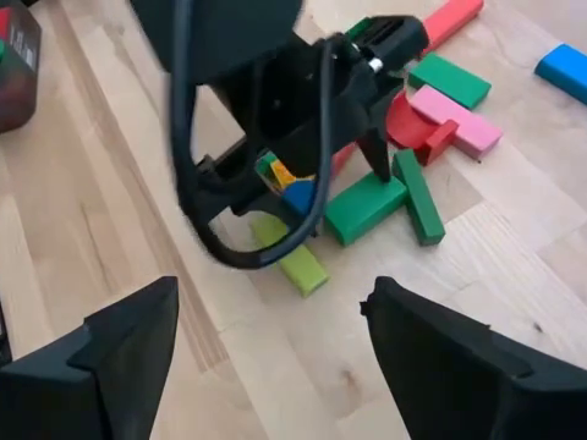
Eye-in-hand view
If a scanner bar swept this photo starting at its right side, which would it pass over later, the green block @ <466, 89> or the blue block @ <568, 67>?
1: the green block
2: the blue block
1
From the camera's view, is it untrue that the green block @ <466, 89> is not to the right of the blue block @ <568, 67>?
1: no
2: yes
1
